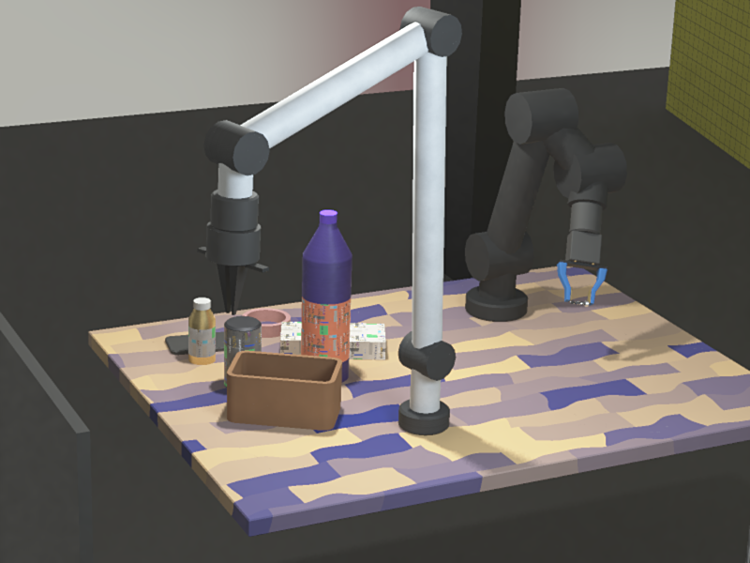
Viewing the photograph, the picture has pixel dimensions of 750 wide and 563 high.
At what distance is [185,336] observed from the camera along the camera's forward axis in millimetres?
3495

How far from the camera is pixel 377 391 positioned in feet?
10.833

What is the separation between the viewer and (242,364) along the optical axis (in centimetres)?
323.3

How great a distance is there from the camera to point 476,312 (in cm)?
364.3

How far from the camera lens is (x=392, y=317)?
3.641m

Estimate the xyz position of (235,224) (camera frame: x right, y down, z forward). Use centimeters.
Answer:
(-20.6, -8.4, 273.3)

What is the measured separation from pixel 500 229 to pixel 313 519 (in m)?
0.900

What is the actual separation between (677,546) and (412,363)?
1.582m

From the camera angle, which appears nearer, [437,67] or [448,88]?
[437,67]

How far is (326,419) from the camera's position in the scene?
10.292 ft

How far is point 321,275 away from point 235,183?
55.4 cm

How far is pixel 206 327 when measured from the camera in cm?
336.6

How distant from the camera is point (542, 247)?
6475 mm

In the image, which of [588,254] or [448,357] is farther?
[588,254]

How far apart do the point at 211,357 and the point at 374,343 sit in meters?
0.302

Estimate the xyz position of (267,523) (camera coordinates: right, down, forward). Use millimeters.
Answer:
(-165, 372, 2849)

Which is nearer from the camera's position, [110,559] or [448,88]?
[110,559]
